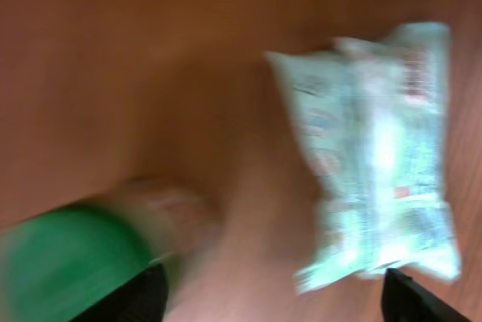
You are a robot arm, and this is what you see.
<question>How far into the scene is the crinkled packet at (400, 66), counting from the camera? I need it in mm. Leave out the unit.</question>
<answer>153</answer>
<question>Is the crinkled packet at (400, 66) left or right of the gripper, and by how much? I need it in mm. Leave out the unit. Count right as positive.</question>
<answer>60</answer>
